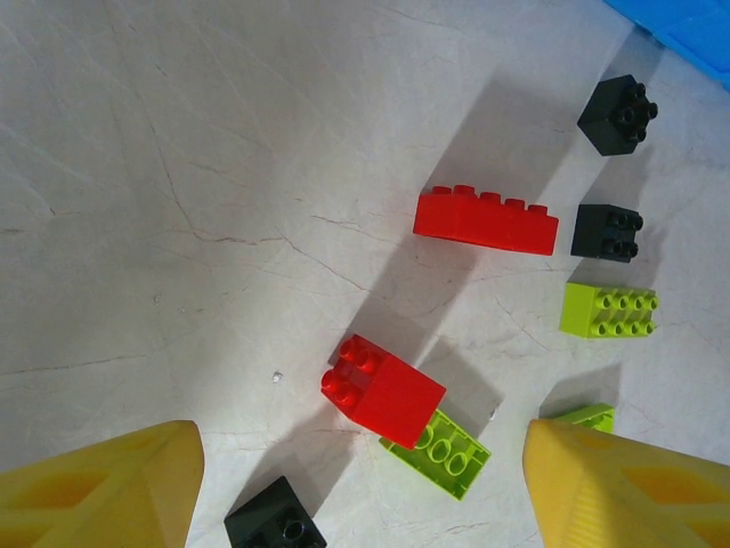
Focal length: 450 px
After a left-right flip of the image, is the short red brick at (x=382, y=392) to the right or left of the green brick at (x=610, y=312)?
Right.
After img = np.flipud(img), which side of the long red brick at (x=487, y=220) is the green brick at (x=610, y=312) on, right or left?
Right.
